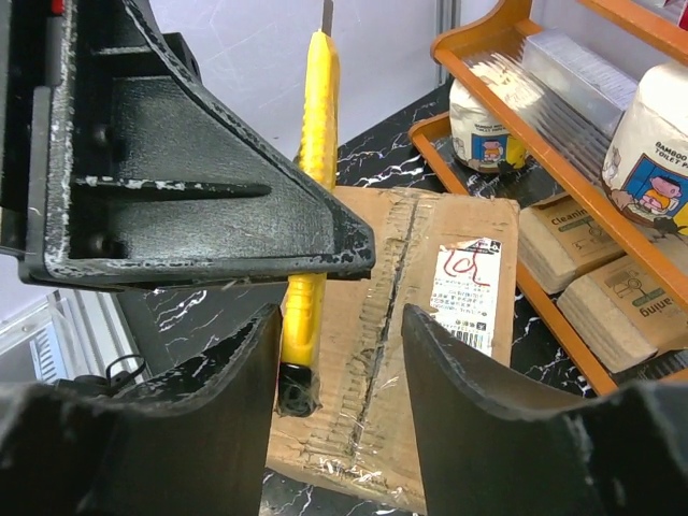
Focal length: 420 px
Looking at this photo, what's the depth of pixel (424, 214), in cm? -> Maybe 38.8 centimetres.
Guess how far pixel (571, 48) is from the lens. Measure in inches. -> Pixel (571, 48) sits about 19.1 inches away.
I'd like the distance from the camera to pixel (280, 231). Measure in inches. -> It's 4.7 inches away.
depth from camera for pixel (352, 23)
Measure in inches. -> Maybe 25.7 inches.
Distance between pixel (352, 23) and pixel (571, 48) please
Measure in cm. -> Somewhere around 32.9 centimetres.
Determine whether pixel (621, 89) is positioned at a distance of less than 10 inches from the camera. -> No.
